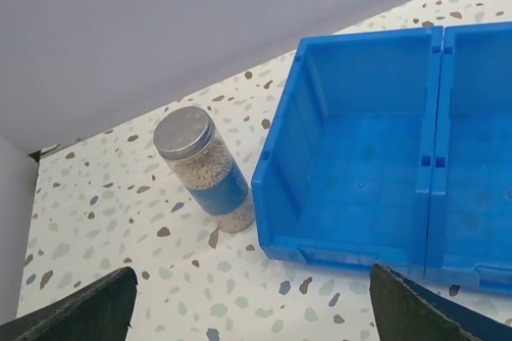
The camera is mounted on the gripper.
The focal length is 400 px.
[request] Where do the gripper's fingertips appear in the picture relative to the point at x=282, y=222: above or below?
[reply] Below
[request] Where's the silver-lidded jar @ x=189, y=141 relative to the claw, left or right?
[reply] Left
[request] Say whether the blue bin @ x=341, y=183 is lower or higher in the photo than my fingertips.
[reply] Higher
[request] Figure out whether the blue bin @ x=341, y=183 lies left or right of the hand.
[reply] Right
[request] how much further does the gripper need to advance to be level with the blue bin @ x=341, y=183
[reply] 24.6 cm
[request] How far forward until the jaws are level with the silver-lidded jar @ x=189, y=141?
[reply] 20.0 cm
